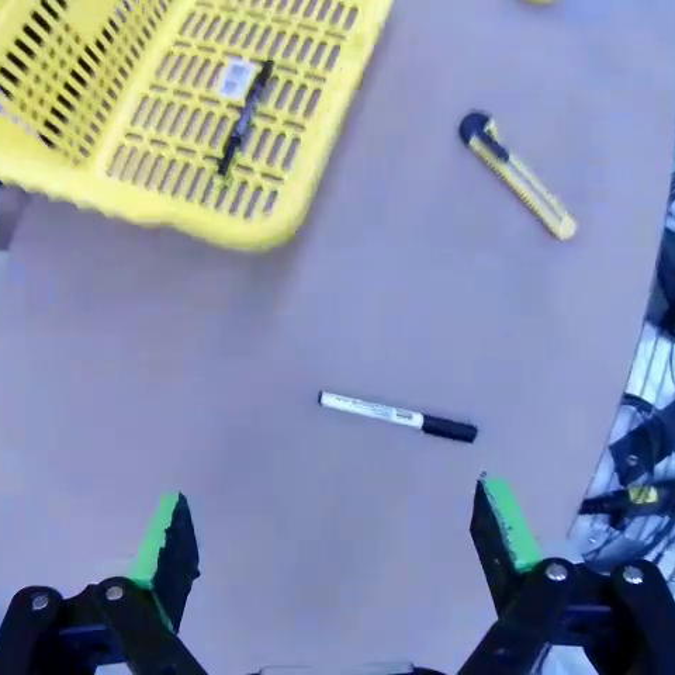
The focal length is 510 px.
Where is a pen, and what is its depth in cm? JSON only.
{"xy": [435, 425], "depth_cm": 41.3}
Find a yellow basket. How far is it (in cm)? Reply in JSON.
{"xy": [100, 104], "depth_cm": 39.1}
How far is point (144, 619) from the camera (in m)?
0.083
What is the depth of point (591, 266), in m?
0.425
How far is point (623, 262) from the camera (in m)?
0.426
